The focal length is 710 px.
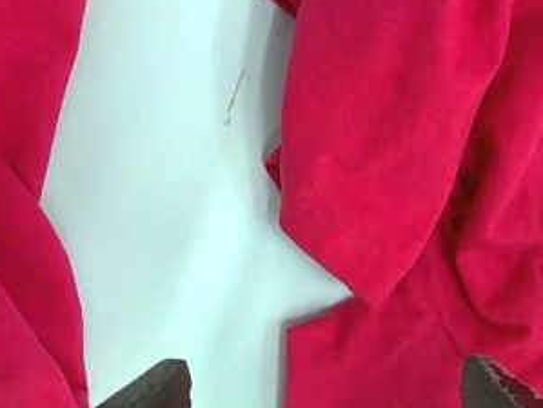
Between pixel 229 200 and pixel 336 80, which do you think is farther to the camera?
pixel 229 200

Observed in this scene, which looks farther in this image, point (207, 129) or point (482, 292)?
point (482, 292)

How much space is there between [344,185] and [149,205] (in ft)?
0.260

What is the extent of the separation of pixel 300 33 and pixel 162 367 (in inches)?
7.26

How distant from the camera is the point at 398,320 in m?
0.339

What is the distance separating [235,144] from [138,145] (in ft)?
0.134

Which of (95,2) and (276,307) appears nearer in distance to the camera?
(95,2)

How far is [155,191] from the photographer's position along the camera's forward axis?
11.65 inches

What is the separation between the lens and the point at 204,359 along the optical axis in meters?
0.305

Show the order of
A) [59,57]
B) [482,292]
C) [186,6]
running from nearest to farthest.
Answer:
[59,57]
[186,6]
[482,292]

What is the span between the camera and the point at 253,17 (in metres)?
0.312

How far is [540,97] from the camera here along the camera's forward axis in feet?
0.956

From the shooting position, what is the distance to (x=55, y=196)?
28.1 centimetres

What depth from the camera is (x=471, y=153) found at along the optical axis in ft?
1.035

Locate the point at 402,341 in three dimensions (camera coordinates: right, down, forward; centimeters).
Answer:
(6.5, 6.8, 34.1)

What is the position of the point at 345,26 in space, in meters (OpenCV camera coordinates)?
(0.029, -0.067, 0.277)

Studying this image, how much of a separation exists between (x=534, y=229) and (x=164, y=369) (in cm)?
26.1

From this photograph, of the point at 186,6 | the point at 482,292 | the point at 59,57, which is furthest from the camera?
the point at 482,292

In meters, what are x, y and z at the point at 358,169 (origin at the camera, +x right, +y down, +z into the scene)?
(0.035, -0.013, 0.288)

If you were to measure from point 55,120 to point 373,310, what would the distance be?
162mm

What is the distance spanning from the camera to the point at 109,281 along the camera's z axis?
289mm

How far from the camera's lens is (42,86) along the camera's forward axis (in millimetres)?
270

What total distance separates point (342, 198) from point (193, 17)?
0.312ft
